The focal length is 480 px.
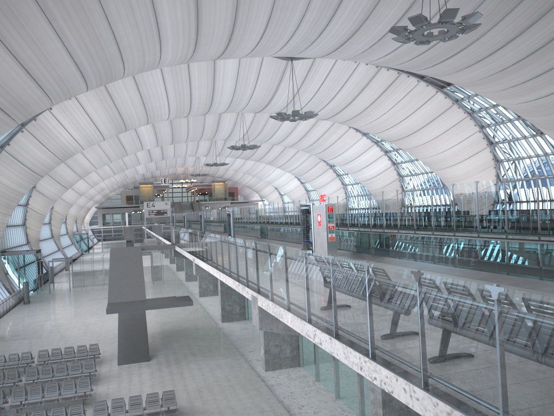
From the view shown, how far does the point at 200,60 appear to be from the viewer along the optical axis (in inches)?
1180

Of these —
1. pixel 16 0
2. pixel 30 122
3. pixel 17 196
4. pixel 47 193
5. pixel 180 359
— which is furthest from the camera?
pixel 47 193

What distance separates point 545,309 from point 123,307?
1935cm

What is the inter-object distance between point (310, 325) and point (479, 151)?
48177 mm

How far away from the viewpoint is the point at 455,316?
12.6ft

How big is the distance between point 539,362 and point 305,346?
17.7 metres

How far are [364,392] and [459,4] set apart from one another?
22.0 metres

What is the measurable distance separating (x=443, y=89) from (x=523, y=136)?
876 centimetres

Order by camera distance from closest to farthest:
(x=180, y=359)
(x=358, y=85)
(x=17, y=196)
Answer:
(x=180, y=359) < (x=17, y=196) < (x=358, y=85)

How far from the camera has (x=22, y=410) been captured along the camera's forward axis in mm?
17045

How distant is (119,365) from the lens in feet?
71.3

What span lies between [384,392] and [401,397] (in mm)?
6563

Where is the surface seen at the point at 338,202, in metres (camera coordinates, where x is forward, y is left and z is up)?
(20.78, -2.66, 0.22)

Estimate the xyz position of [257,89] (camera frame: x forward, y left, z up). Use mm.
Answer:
(43175, 1728, 10638)

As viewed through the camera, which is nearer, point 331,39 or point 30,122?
point 331,39

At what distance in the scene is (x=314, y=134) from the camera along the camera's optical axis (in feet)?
211

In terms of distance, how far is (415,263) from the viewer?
12.5m

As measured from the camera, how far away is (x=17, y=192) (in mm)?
40044

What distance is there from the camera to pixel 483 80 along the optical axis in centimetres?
3453

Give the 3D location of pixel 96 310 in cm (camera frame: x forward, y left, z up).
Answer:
(3522, 1325, -753)

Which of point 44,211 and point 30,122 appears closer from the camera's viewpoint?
point 30,122

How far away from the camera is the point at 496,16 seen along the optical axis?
27.7 m

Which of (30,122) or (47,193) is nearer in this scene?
(30,122)
